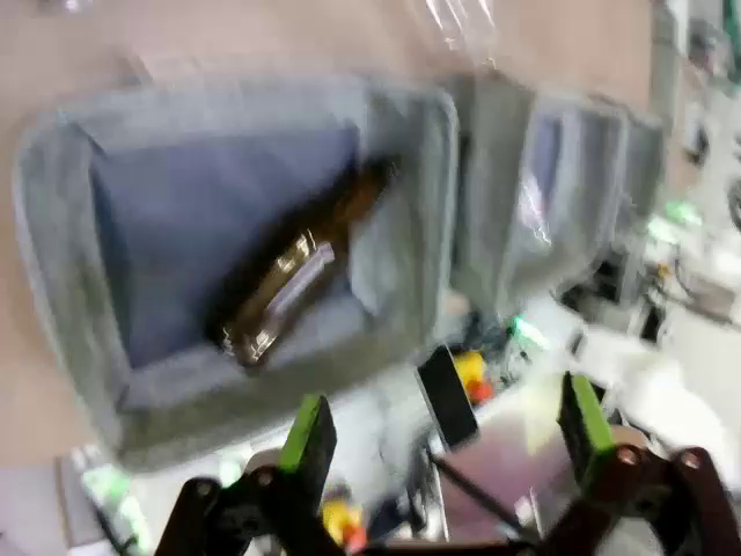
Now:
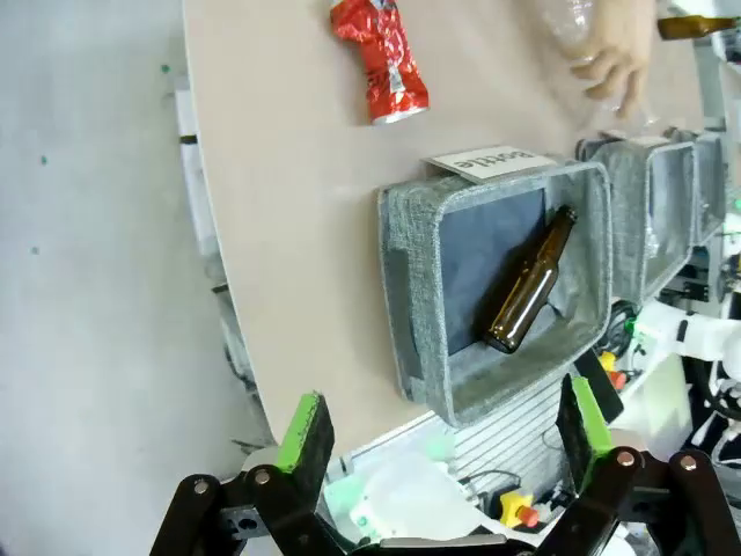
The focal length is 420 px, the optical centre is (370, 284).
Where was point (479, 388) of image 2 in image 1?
[204, 409]
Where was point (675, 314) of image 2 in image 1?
[571, 320]
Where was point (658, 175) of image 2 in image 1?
[568, 148]
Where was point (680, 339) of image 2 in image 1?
[572, 354]
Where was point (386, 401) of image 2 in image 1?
[75, 405]
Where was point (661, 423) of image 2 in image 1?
[540, 435]
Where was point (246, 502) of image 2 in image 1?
on the gripper
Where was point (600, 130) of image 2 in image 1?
[485, 67]
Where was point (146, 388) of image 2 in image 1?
out of view
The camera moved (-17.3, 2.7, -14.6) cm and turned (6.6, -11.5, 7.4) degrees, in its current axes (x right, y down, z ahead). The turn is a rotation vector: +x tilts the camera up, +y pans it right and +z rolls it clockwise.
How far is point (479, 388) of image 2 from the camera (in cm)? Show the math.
Match in image 1: (204, 409)
Lens distortion: too large to triangulate
Estimated depth ≈ 44.6 cm
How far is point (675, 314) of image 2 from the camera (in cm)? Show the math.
Match in image 1: (571, 320)
Lens distortion: too large to triangulate
Estimated depth ≈ 88.1 cm
